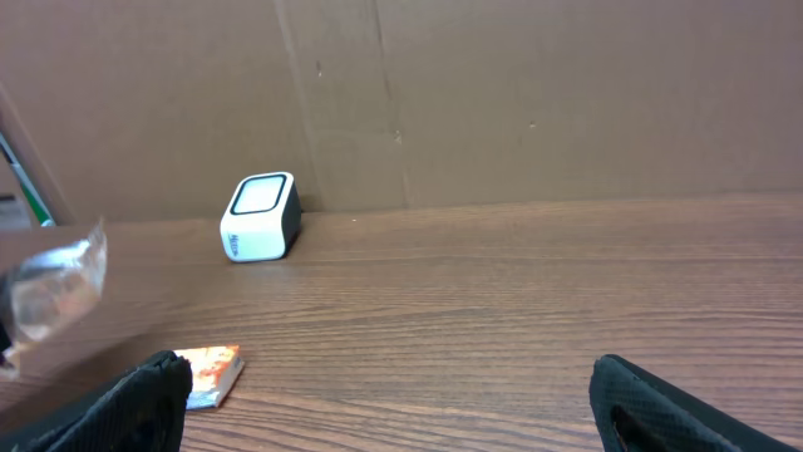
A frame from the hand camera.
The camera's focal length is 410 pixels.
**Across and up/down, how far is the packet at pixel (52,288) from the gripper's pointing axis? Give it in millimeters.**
Left 250 mm / down 91 mm.

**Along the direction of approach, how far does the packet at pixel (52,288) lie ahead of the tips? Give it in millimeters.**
Around 172 mm.

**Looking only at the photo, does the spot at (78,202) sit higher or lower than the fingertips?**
Higher.

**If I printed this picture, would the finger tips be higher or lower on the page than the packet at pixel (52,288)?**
Lower.

